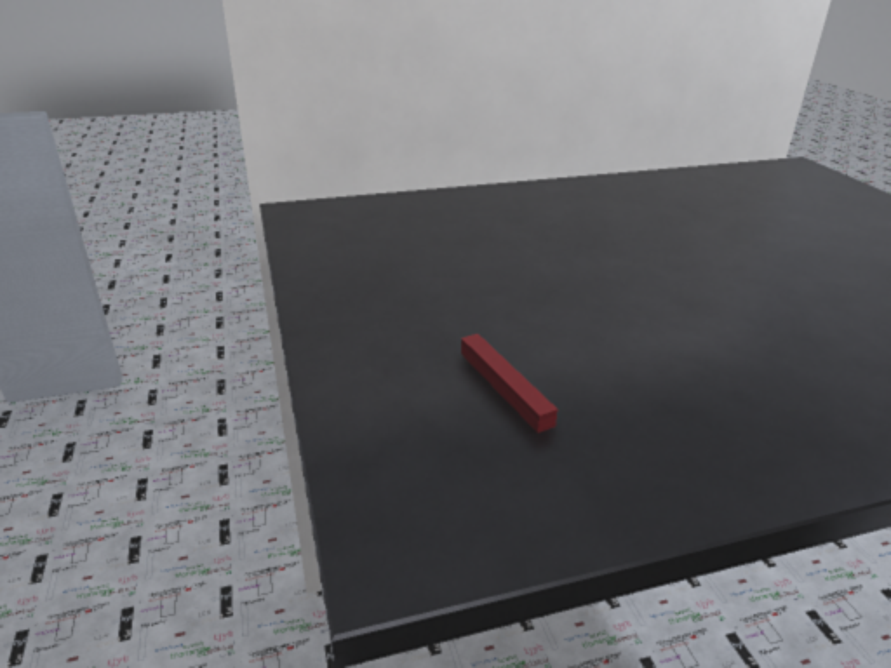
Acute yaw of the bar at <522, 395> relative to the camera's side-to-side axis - 62 degrees
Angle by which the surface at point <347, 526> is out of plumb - 90 degrees
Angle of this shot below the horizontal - 32 degrees
